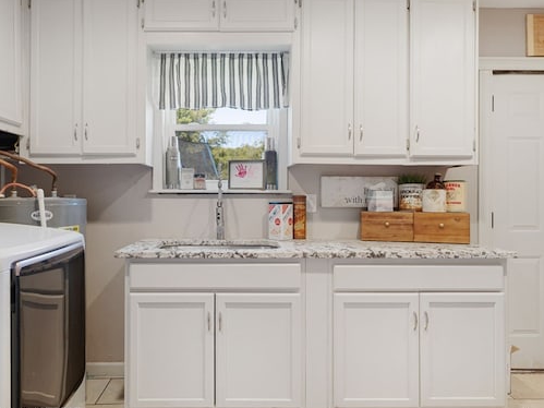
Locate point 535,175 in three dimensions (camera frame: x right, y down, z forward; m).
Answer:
(1.70, -0.19, 2.76)

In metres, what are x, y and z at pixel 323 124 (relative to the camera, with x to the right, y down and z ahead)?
(0.28, -0.44, 2.34)

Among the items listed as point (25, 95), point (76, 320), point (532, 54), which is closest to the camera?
point (76, 320)

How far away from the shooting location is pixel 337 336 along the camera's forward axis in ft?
6.70

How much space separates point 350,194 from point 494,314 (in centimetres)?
101

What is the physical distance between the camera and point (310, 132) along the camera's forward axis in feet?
7.68

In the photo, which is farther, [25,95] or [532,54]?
[532,54]

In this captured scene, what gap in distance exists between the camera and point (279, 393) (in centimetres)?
202

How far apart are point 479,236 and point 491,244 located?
102 millimetres

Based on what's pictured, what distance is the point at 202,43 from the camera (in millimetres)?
2315

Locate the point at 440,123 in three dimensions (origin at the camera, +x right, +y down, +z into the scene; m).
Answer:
(0.94, -0.45, 2.35)

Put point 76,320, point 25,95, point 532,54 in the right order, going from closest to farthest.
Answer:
point 76,320
point 25,95
point 532,54

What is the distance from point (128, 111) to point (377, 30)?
57.4 inches

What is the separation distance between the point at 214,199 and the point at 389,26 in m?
1.43

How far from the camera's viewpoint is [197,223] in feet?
8.66

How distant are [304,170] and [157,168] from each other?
93 cm

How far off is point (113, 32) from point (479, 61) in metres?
2.23

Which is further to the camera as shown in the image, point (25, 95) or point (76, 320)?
point (25, 95)

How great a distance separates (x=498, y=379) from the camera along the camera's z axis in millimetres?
2057

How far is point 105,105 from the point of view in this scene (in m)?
2.30

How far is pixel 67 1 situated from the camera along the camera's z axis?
2.27 m

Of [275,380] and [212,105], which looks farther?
[212,105]

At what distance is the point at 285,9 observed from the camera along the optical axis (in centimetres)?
231
